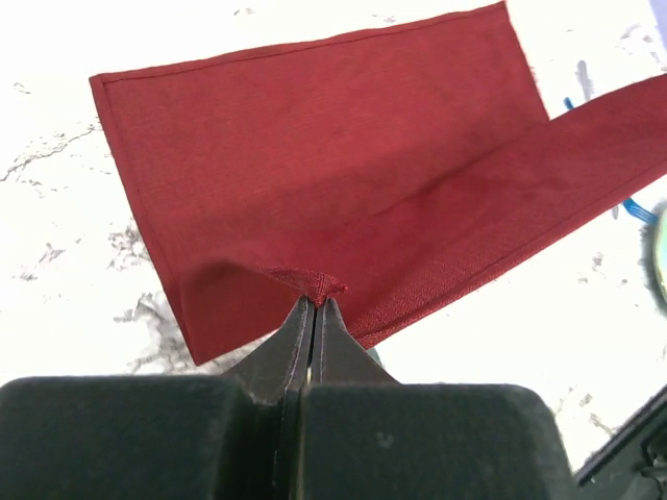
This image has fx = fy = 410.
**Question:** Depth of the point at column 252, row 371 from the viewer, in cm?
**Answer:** 7.9

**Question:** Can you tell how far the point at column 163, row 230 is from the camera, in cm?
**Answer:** 32.0

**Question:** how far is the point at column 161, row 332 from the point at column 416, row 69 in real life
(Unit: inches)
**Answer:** 14.3

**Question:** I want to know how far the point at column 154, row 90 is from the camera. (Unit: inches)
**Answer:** 12.9

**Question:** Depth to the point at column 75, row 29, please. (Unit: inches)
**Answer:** 12.2

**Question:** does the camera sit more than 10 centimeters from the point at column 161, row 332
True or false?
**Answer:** True

